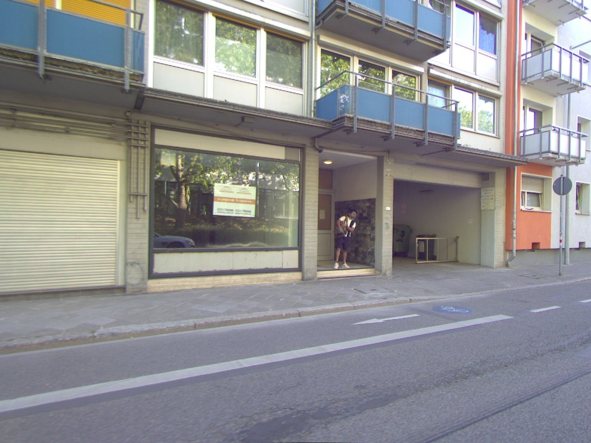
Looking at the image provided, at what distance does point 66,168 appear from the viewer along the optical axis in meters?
7.08

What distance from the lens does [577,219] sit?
605 inches

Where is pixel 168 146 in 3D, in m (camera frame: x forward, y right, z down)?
(7.89, -2.68, -1.52)

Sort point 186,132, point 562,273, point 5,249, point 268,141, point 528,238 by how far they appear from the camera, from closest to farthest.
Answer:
1. point 5,249
2. point 186,132
3. point 268,141
4. point 562,273
5. point 528,238

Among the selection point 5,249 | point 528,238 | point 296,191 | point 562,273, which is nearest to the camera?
point 5,249

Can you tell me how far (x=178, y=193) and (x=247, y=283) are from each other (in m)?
14.1

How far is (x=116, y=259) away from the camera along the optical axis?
7446 millimetres

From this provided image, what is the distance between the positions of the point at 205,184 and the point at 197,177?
186 centimetres

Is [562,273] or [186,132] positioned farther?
[562,273]

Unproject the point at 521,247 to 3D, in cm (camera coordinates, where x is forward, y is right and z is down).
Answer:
(1367, 879, 96)

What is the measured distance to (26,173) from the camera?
6825 millimetres

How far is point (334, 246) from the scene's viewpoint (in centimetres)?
1026

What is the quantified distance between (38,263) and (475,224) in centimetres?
1346

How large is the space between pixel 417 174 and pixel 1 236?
10.7 m

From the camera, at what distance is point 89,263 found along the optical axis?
23.9 feet

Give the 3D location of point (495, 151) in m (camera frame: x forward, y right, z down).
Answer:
(11.41, 6.46, -2.17)

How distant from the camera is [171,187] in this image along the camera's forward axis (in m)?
18.2

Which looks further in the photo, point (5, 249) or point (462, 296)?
point (462, 296)

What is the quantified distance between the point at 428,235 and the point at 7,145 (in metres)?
13.8

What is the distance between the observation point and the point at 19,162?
6.77 m

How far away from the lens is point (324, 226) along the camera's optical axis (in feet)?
42.3

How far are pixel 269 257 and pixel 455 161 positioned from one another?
721 centimetres

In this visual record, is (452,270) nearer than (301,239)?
No
